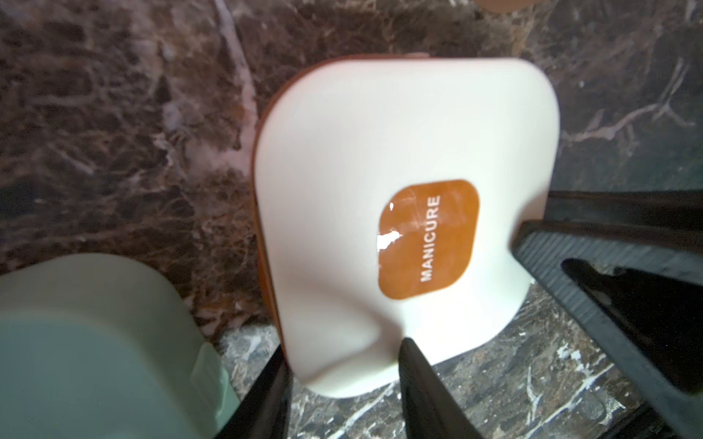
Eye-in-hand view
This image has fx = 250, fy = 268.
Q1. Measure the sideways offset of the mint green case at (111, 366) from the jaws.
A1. 0.058 m to the left

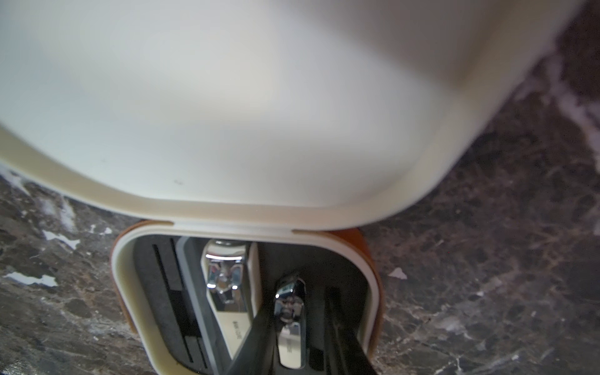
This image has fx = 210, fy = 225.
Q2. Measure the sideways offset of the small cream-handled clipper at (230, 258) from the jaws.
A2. 0.024 m to the left

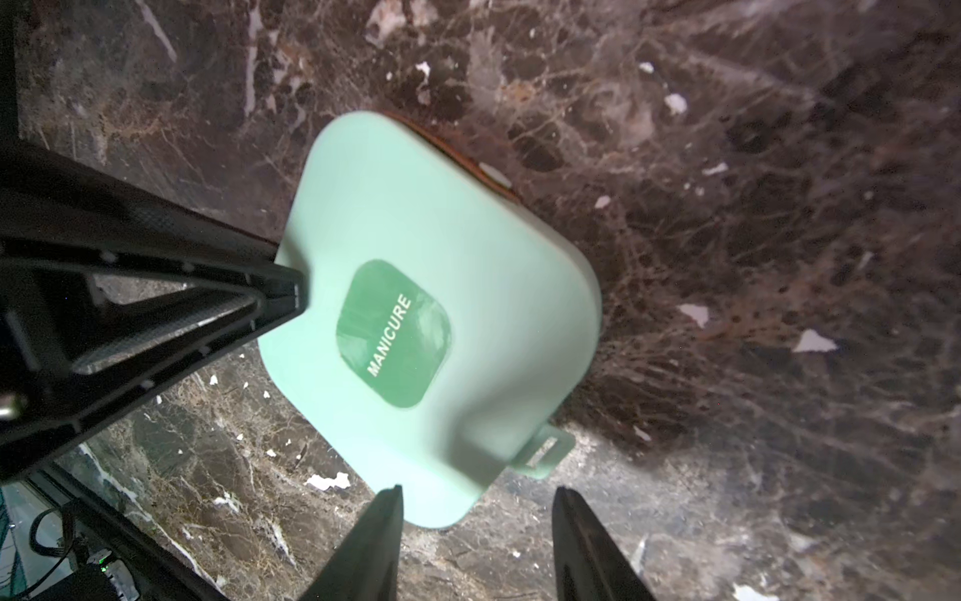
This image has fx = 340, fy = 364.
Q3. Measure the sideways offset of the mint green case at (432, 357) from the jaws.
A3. 0.014 m to the left

